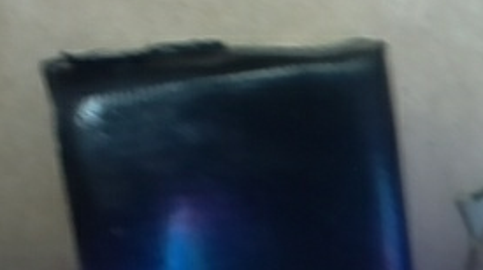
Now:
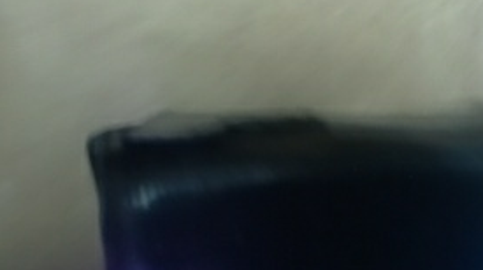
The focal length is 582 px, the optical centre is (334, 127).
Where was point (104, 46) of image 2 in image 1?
[69, 0]
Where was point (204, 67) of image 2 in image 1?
[153, 17]
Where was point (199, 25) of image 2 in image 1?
out of view
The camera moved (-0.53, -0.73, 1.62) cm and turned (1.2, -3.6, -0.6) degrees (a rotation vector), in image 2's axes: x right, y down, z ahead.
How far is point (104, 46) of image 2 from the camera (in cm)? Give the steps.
In image 1: (69, 0)
Lens distortion: small
Without the rotation = (69, 0) rotated by (-1.2, 3.6, 0.6) degrees = (114, 13)
Shift in y = 13 − 46 = -33 px
Pixels from centre = 13 − 127 = -114 px
Depth = (focal length × move down − pixels from centre × move ahead) ÷ shift = (582 × (-0.73) − (-114) × 1.62) ÷ (-33) = (-424.86 − (-184.68)) ÷ (-33) = -240.18 ÷ (-33) = 7.3 cm
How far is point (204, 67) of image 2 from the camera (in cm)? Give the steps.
In image 1: (153, 17)
Lens distortion: small
Without the rotation = (153, 17) rotated by (-1.2, 3.6, 0.6) degrees = (194, 30)
Shift in y = 30 − 67 = -37 px
Pixels from centre = 30 − 127 = -97 px
Depth = (focal length × move down − pixels from centre × move ahead) ÷ shift = (582 × (-0.73) − (-97) × 1.62) ÷ (-37) = (-424.86 − (-157.14)) ÷ (-37) = -267.72 ÷ (-37) = 7.2 cm
